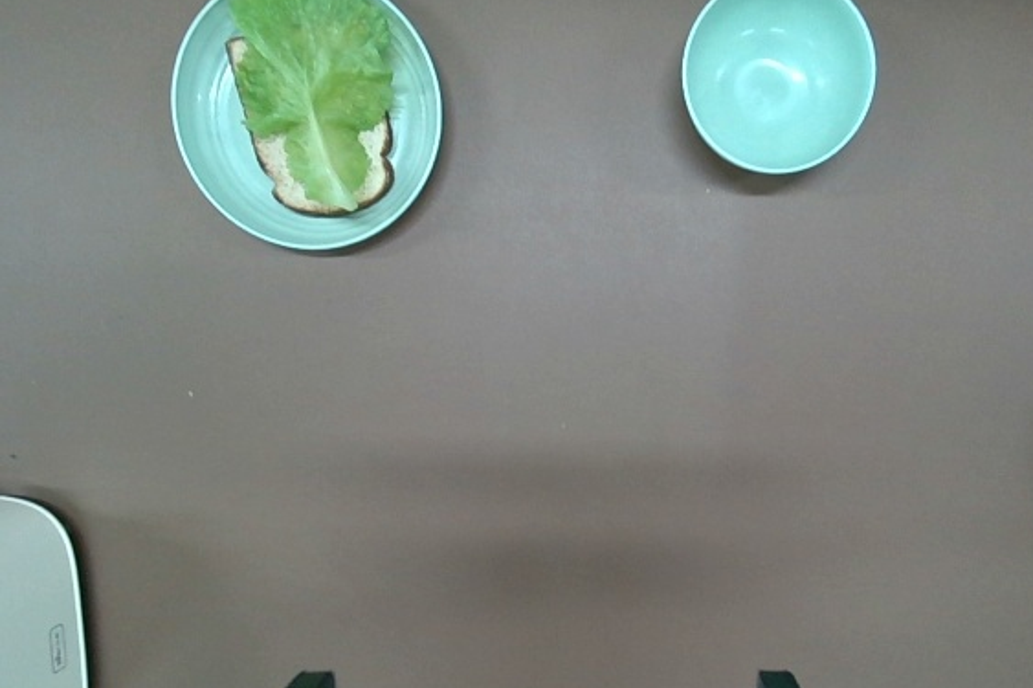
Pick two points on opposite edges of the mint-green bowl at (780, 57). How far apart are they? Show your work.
Real span ≈ 13.6 cm
Opposite edges: (683, 72), (874, 72)
Span in pixels = 874 − 683 = 191 px
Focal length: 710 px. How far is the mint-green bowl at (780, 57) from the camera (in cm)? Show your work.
Depth = focal length × real span ÷ span in pixels = 710 × 13.6 ÷ 191 = 50.6 cm
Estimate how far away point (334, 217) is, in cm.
54.8
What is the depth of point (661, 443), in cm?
57.9
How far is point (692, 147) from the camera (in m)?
0.548
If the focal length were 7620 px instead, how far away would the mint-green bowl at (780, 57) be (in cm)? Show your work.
Depth = focal length × real span ÷ span in pixels = 7620 × 13.6 ÷ 191 = 542.6 cm
